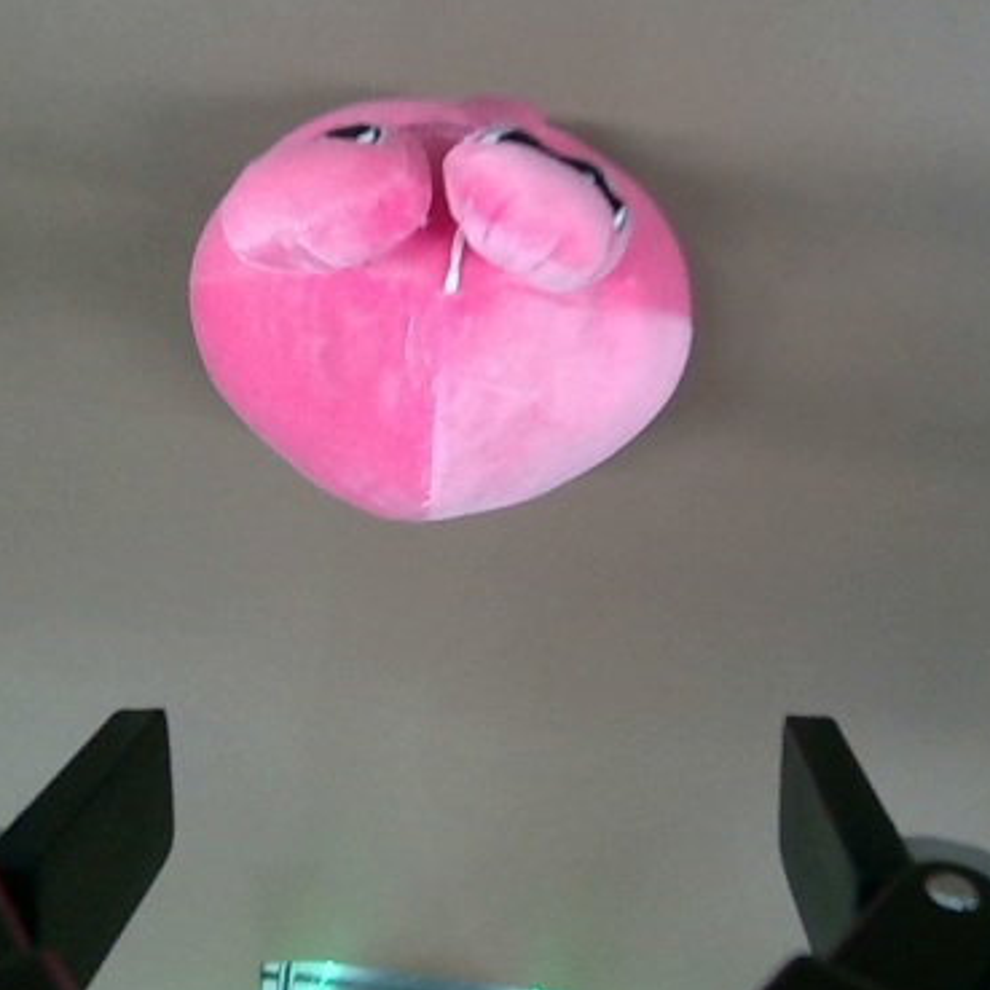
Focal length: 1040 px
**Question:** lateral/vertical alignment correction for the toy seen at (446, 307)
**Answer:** Left by 2.1 cm, then up by 5.9 cm.

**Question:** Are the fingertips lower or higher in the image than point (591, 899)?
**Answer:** Higher.

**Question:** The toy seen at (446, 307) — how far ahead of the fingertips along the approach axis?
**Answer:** Roughly 16.4 cm.

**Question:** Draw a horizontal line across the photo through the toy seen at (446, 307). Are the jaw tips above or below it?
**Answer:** Below.

